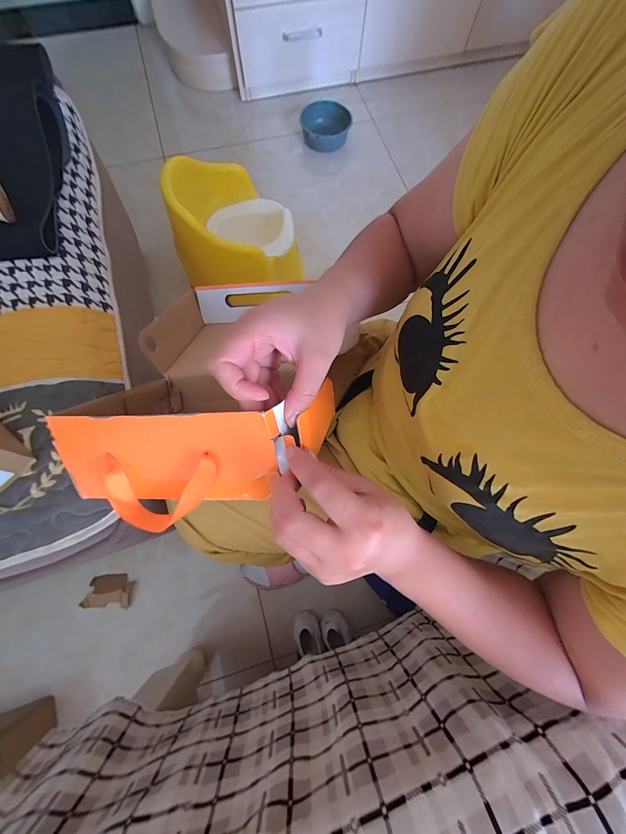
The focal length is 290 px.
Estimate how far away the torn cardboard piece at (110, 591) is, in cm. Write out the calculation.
Opposite edges: (79, 602), (131, 602)
True size ≈ 12.0 cm
Size in pixels = 131 - 79 = 52 px
Distance from the camera = focal length * true size / size in pixels = 290 * 12.0 / 52 = 66.9 cm
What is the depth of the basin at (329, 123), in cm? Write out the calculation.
Opposite edges: (326, 99), (326, 152)
True size ≈ 19.4 cm
Size in pixels = 152 - 99 = 53 px
Distance from the camera = focal length * true size / size in pixels = 290 * 19.4 / 53 = 106.2 cm
